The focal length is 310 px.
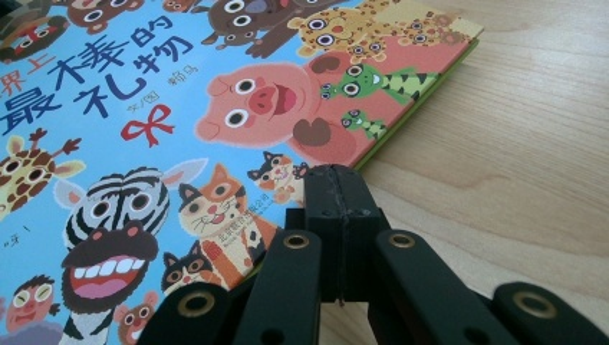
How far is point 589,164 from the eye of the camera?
119 mm

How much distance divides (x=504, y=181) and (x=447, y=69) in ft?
0.167

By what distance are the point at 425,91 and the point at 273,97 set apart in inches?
2.47

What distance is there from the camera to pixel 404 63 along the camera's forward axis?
0.133m

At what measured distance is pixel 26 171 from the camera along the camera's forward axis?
13.2 cm

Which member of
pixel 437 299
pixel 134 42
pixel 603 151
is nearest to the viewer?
pixel 437 299

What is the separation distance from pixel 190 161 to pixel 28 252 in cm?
6.5

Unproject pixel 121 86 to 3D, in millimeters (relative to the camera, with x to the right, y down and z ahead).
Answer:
(-89, -42, 152)

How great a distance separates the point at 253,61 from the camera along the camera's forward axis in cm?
14.8

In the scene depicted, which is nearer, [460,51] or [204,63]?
[460,51]

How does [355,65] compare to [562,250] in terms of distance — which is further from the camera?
[355,65]

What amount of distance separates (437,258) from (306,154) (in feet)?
0.194

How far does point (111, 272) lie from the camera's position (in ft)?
0.338

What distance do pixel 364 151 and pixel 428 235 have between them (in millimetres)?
44

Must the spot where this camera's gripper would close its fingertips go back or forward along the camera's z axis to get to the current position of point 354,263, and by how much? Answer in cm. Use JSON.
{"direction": "back", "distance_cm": 3.8}

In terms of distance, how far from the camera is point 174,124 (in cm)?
13.4

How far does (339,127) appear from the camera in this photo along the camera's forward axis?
120mm

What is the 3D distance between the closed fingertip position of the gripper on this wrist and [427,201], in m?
0.040

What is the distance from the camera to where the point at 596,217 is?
10.9cm

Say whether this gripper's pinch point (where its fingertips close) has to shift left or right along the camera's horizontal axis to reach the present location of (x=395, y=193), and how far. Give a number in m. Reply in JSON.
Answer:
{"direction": "right", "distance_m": 0.028}

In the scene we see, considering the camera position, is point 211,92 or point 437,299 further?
point 211,92

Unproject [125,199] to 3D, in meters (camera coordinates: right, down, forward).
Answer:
(-0.067, 0.010, 0.118)

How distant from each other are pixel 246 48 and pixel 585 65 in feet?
0.523

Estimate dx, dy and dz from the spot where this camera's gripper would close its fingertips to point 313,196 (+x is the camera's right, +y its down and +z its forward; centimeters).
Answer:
(-0.6, 0.0, -3.0)

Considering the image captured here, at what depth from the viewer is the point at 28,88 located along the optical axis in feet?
0.536

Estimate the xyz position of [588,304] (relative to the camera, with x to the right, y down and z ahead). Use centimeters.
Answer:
(8.9, 4.1, 9.7)

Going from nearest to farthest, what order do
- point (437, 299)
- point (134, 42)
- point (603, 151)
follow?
point (437, 299) → point (603, 151) → point (134, 42)
